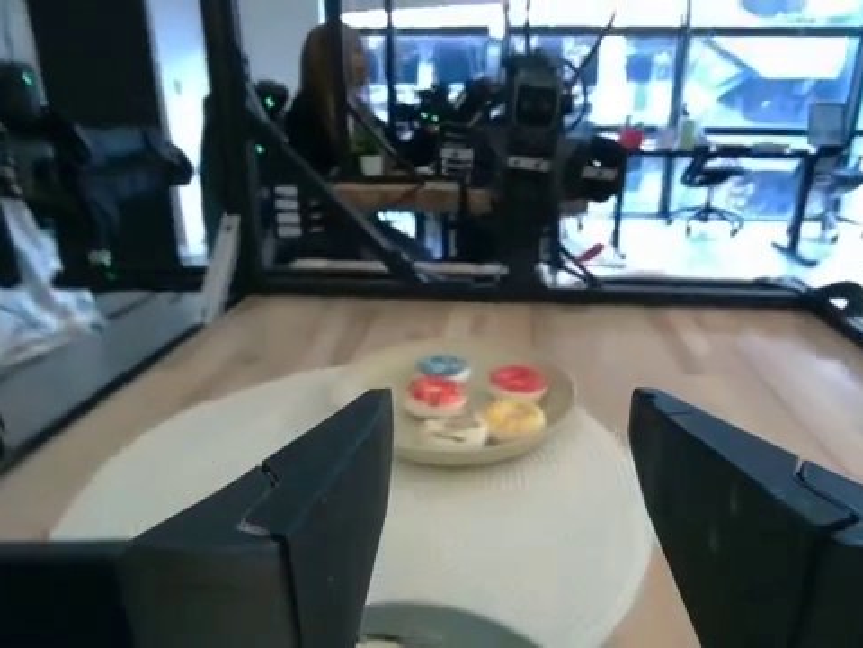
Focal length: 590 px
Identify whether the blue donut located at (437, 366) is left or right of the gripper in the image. left
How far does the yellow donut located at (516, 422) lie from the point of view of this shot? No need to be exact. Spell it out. four hundred thirty-two millimetres
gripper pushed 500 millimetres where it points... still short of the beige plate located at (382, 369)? no
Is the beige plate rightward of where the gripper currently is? no
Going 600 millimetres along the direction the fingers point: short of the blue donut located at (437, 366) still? no
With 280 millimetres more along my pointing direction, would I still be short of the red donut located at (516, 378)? yes
